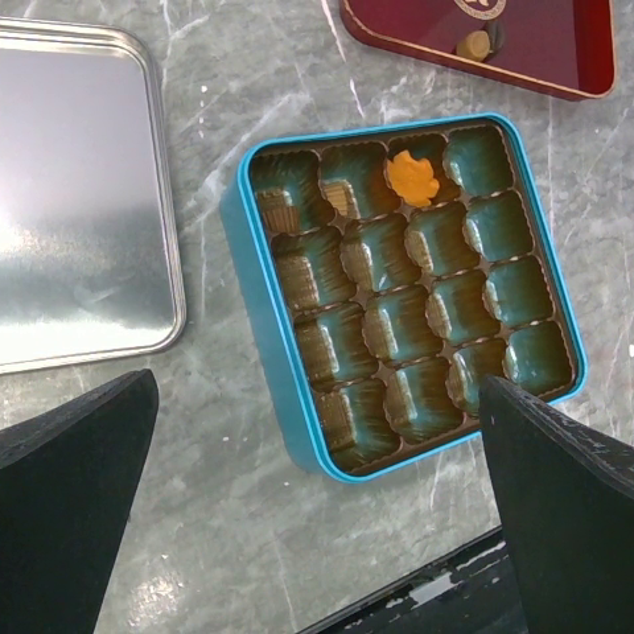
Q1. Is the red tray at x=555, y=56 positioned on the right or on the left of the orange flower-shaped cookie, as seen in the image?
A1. right

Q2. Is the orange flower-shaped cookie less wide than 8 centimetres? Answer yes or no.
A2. yes

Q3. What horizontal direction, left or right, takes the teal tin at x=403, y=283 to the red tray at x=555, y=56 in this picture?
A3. right

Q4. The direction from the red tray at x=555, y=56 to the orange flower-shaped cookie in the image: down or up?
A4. down

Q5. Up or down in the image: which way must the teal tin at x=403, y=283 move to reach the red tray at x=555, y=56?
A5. up

